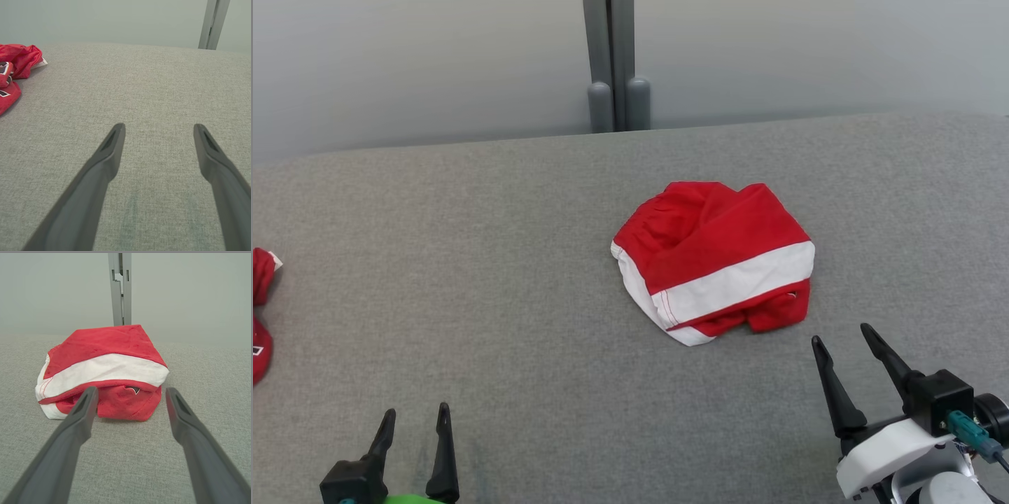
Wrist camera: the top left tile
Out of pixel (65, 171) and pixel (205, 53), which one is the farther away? pixel (205, 53)
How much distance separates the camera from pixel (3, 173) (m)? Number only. 0.174
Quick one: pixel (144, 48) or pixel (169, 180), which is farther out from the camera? pixel (144, 48)
